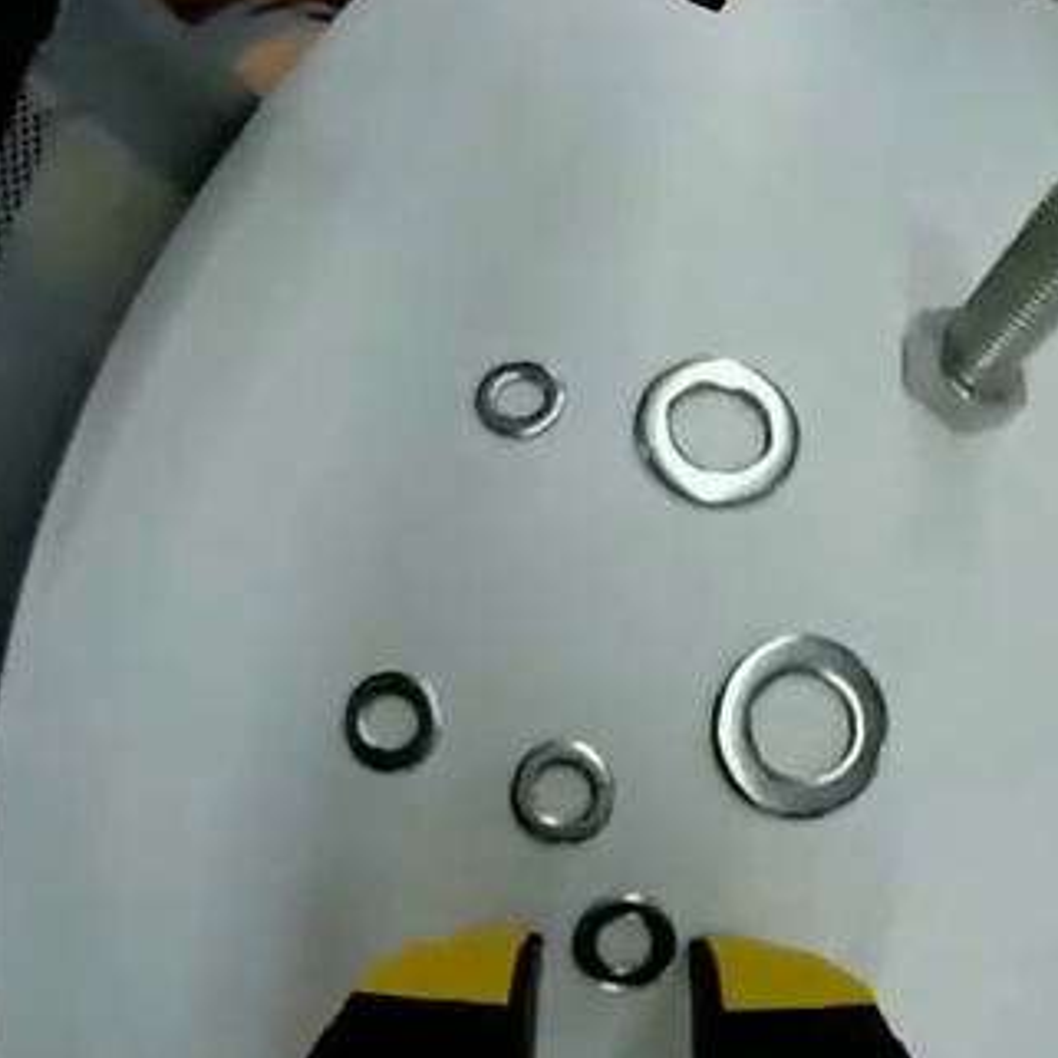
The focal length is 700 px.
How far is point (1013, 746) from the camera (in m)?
0.132
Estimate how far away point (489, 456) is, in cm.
14.4
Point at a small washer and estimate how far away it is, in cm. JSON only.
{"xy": [565, 753], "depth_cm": 13.1}
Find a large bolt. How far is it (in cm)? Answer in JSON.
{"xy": [967, 354], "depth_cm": 13.2}
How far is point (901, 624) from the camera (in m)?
0.137
